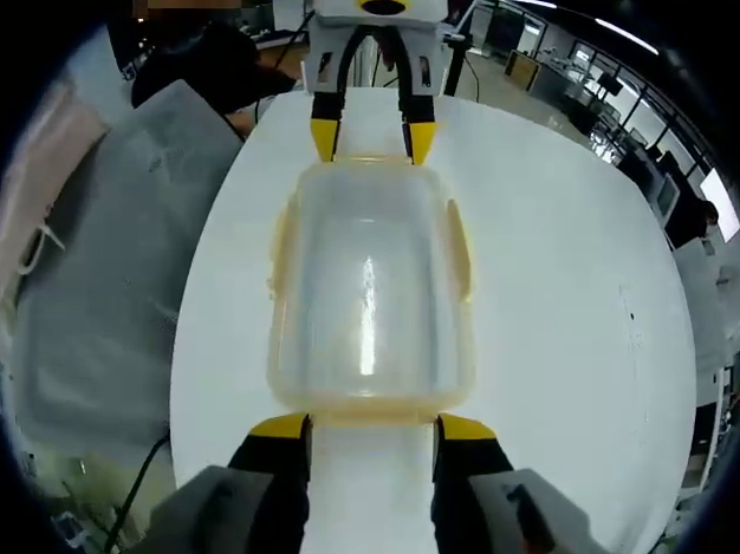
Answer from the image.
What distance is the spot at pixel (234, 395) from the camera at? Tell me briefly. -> The distance between the lens and the spot at pixel (234, 395) is 6.5 inches.
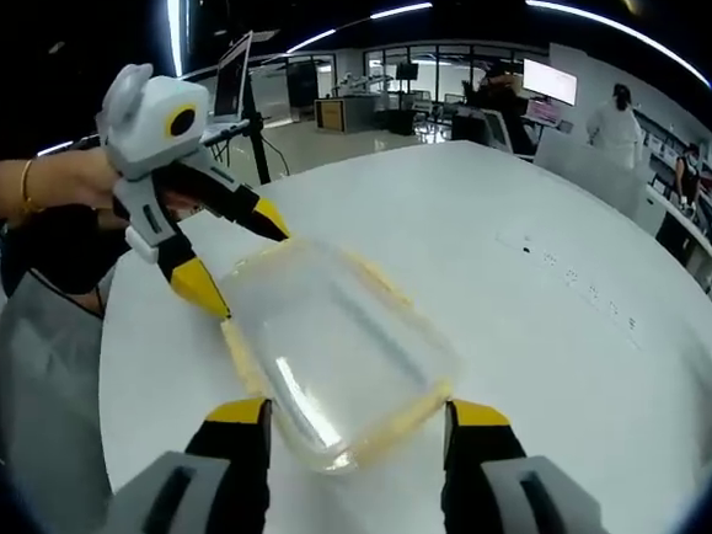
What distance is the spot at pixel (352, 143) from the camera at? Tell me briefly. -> The distance between the lens and the spot at pixel (352, 143) is 142.6 inches.
